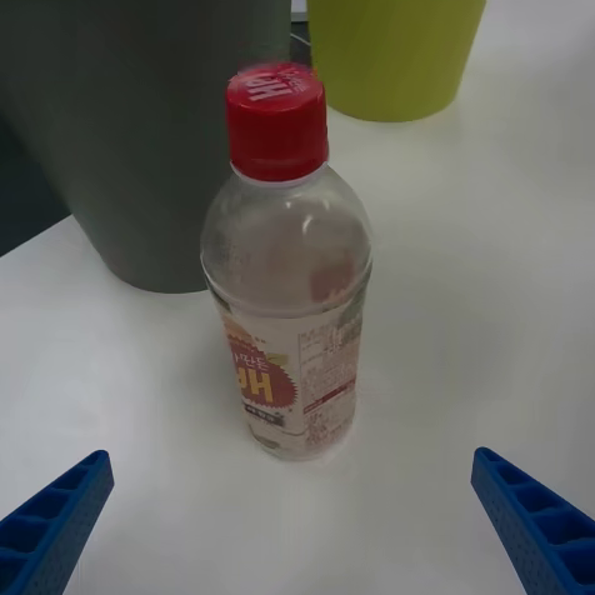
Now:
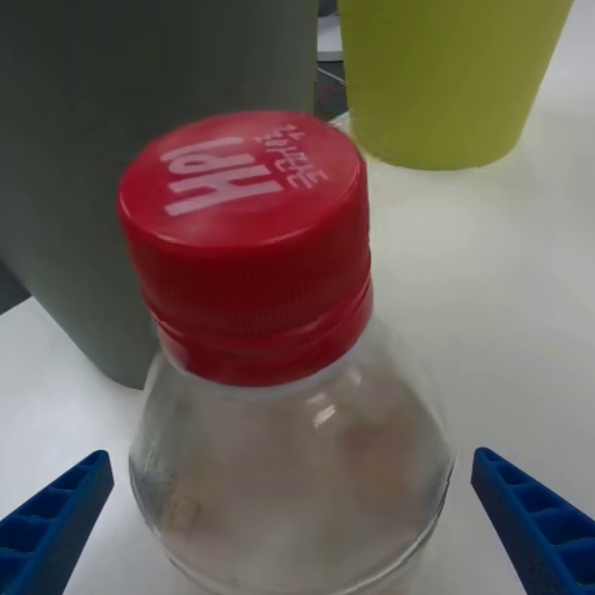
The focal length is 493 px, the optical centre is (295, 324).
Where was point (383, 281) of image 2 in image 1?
hidden
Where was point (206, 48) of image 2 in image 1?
[220, 23]
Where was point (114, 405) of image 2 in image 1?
[134, 303]
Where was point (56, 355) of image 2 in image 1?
[81, 269]
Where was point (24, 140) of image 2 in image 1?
[99, 84]
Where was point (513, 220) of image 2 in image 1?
[445, 161]
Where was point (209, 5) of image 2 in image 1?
out of view
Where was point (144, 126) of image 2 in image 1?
[177, 76]
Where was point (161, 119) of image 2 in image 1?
[189, 71]
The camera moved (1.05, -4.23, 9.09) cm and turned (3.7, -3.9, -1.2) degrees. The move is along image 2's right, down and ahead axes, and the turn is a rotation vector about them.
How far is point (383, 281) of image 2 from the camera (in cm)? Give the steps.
Same point in image 1: hidden, so can't triangulate
Estimated depth: about 34.3 cm
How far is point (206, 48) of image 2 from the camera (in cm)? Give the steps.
Same point in image 1: (220, 23)
Lens distortion: small
With the camera's turn undone = (220, 23) rotated by (-3.7, 3.9, 1.2) degrees = (262, 66)
Shift in x = 262 - 206 = 56 px
Pixels from centre = 262 - 295 = -33 px
Depth = (focal length * move right - pixels from centre * move ahead) / shift = (493 * 1.05 - (-33) * 9.09) / 56 = (517.65 - (-299.97)) / 56 = 817.62 / 56 = 14.6 cm
